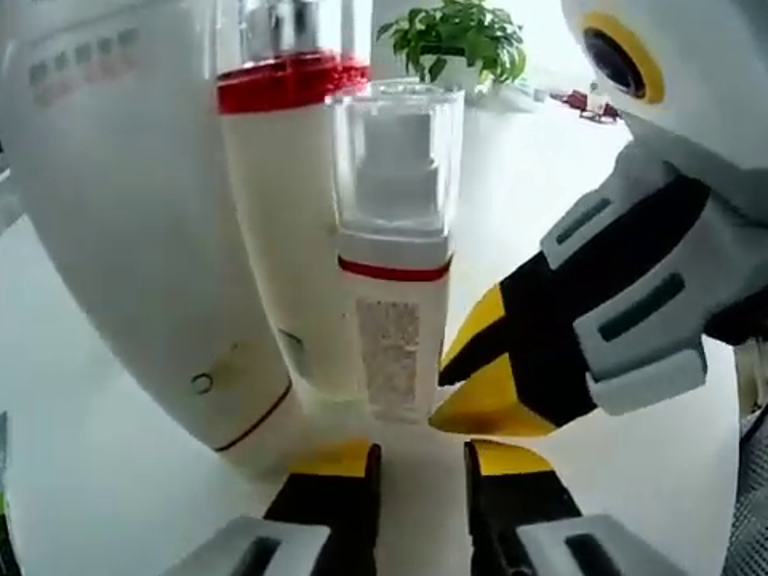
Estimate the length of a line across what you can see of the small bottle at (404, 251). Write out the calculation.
Real span: about 2.8 cm
Edge pixels: (338, 251), (452, 251)
Span in the image = 452 - 338 = 114 px
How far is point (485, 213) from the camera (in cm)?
27.7
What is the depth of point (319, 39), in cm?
6.3
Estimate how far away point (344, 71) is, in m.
0.07
